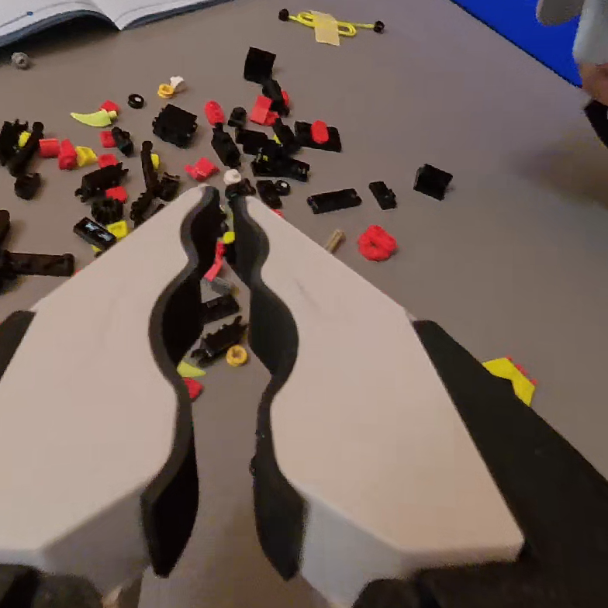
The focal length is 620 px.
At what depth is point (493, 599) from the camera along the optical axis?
65 millimetres

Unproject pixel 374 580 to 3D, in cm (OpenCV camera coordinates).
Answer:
(0.6, 2.7, 6.4)

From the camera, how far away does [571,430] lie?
0.283 meters

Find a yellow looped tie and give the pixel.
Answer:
[330, 26]

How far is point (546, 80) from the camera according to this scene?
1.480 feet

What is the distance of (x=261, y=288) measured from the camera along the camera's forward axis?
0.104 meters

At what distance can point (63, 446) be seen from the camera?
0.074 metres

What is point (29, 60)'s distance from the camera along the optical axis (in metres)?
0.285

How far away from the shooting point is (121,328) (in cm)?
9.2

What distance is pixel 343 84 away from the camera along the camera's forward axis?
0.368 metres
